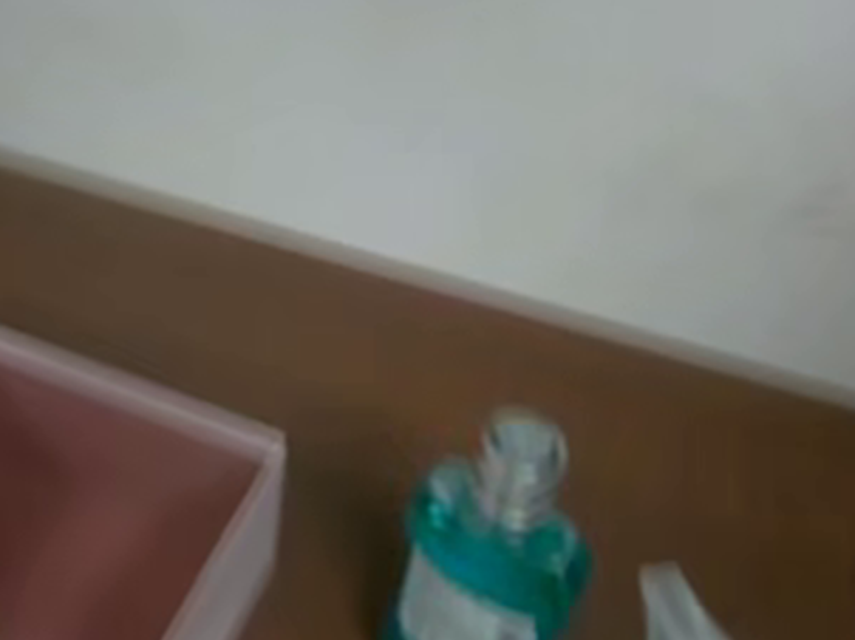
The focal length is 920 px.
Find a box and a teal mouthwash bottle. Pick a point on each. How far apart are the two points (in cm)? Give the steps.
Box: pixel (94, 482), depth ≈ 49.7 cm
Teal mouthwash bottle: pixel (496, 567), depth ≈ 35.0 cm
Gap across the image ≈ 19.9 cm
Depth gap = 49.7 - 35.0 = 14.7 cm
Distance = sqrt(gap across the image^2 + depth gap^2) = sqrt(19.9^2 + 14.7^2) = 24.7 cm
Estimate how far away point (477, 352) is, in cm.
64.0
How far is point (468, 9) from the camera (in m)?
0.593
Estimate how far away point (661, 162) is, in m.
0.608
